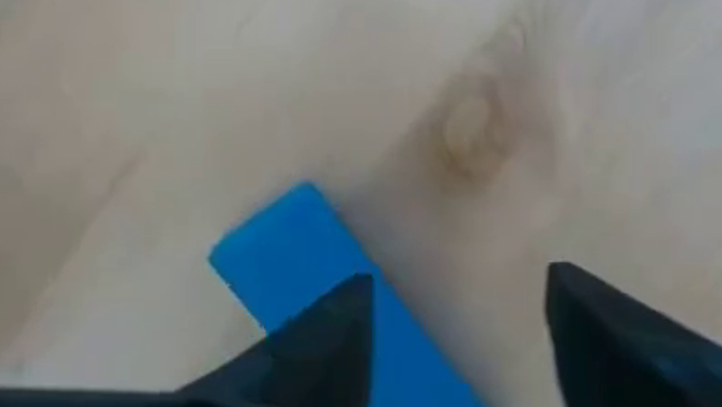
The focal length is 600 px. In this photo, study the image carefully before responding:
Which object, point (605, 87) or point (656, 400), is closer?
point (656, 400)

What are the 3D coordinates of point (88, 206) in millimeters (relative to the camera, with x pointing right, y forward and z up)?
(-71, 158, -1)

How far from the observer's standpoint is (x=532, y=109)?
0.495 feet

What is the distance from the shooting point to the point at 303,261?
14.6cm

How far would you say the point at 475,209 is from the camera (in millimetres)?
159

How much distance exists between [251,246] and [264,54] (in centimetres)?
4.7

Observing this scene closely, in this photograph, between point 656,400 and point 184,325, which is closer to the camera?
point 656,400

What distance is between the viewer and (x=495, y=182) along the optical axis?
0.156 meters

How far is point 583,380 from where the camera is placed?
8.5 centimetres

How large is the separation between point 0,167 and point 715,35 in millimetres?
186

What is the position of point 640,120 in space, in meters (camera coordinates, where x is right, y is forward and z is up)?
(0.073, 0.152, 0.022)

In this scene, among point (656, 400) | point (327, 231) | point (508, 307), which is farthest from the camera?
point (508, 307)

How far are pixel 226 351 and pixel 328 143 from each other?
0.219 ft

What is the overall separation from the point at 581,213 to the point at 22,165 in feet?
0.484

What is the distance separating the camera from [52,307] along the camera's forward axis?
0.166 m

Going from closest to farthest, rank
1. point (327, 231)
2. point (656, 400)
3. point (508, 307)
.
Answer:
point (656, 400) < point (327, 231) < point (508, 307)

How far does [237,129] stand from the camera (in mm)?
152

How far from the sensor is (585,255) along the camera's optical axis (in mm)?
163

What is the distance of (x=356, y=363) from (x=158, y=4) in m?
0.105

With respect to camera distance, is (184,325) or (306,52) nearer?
(306,52)

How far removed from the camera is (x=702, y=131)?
0.152 m

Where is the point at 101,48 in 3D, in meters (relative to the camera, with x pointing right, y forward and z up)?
(-0.063, 0.146, 0.038)

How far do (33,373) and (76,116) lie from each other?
76 millimetres
